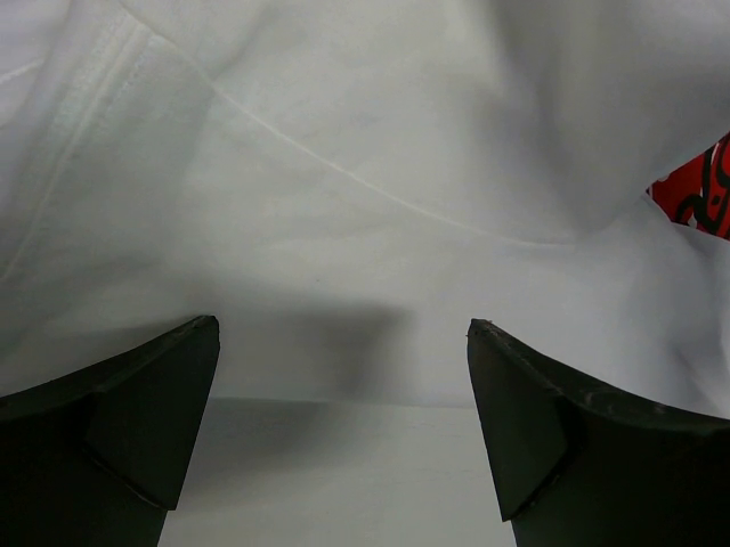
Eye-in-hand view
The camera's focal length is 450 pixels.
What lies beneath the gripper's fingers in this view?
A pale, white or light grey fabric with visible seams and folds lies beneath the fingers.
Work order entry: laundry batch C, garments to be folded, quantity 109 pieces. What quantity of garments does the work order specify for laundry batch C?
109 pieces
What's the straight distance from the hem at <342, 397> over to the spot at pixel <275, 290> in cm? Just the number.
5.7
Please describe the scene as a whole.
Two dark gripper fingers extend into the view from the lower left and lower right, above a pale fabric. The fabric shows seams, soft folds and shadows. A small part of a red item with black markings is visible at the right edge.
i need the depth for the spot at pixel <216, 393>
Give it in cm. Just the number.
15.9
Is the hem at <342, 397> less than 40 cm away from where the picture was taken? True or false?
true
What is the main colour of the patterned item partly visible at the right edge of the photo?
Red, with black markings
